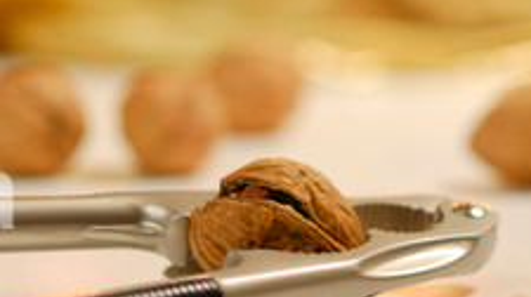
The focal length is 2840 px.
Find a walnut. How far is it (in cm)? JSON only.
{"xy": [274, 215], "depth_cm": 71.6}
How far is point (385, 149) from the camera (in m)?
0.902
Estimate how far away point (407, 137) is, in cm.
91.8
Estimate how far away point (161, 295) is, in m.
0.676
